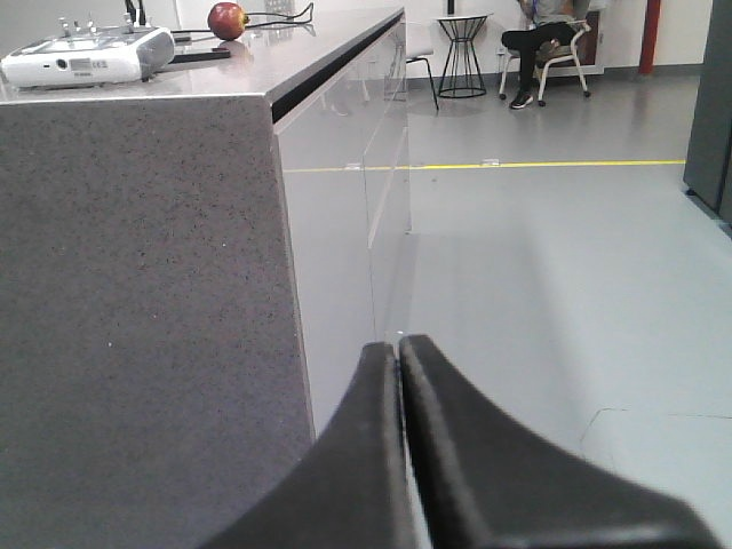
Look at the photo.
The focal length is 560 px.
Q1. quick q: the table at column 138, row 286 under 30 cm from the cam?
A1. no

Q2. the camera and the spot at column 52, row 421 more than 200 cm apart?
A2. no

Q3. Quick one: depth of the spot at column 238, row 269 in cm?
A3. 64.0

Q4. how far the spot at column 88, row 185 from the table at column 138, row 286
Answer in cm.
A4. 12.6

